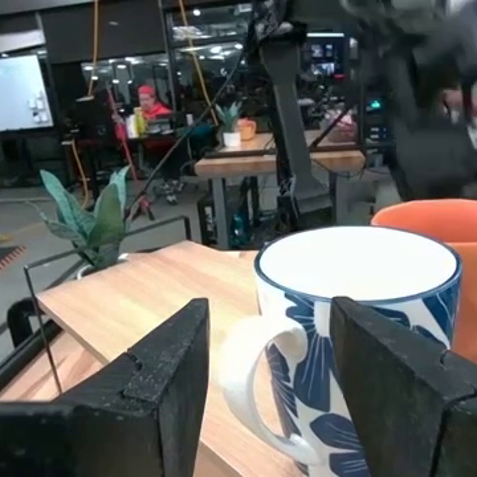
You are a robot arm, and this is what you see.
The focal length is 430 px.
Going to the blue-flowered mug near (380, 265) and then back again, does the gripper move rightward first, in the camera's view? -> yes
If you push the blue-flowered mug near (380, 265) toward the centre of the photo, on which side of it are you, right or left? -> right
